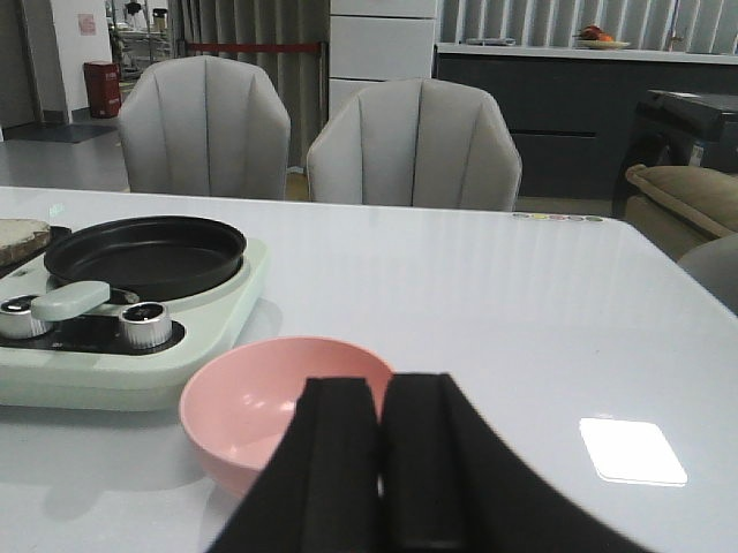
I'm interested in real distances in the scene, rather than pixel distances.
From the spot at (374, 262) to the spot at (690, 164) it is 1431 millimetres.
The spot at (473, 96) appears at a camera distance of 1309 millimetres.
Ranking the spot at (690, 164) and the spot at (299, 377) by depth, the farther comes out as the spot at (690, 164).
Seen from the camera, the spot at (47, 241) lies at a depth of 546 millimetres.
